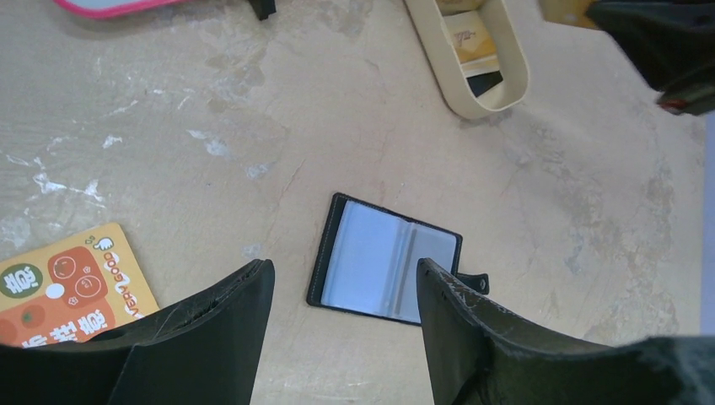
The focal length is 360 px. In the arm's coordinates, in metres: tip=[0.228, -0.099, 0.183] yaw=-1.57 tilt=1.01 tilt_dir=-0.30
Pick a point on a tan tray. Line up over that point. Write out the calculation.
Tan tray: at (472, 107)
Going straight down, the gripper lands at: (262, 256)
Gap right in the picture: about 0.203 m
Gap up in the picture: about 0.153 m
Picture right, in the arm's axes = (cos(yaw), sin(yaw)) = (cos(-1.57), sin(-1.57)) = (0.001, -1.000)
Picture up, in the arm's axes = (-sin(yaw), cos(yaw)) = (1.000, 0.001)
Move = gap right * picture right + gap up * picture up = 0.203 * (0.001, -1.000) + 0.153 * (1.000, 0.001) = (0.153, -0.203) m
New position = tip + move = (0.228, -0.099) + (0.153, -0.203) = (0.381, -0.302) m
Distance to move = sqrt(0.153^2 + (-0.203)^2) = 0.254 m
Lined up before moving (within 0.02 m)? 0.254 >= 0.02, so no
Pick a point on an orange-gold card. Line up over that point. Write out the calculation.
Orange-gold card: at (75, 293)
Going straight down, the gripper lands at: (262, 256)
Gap right in the picture: about -0.125 m
Gap up in the picture: about -0.024 m
Picture right, in the arm's axes = (cos(yaw), sin(yaw)) = (cos(-1.57), sin(-1.57)) = (0.001, -1.000)
Picture up, in the arm's axes = (-sin(yaw), cos(yaw)) = (1.000, 0.001)
Move = gap right * picture right + gap up * picture up = -0.125 * (0.001, -1.000) + (-0.024) * (1.000, 0.001) = (-0.024, 0.125) m
New position = tip + move = (0.228, -0.099) + (-0.024, 0.125) = (0.204, 0.026) m
Distance to move = sqrt((-0.024)^2 + 0.125^2) = 0.127 m
Lined up before moving (within 0.02 m)? 0.127 >= 0.02, so no
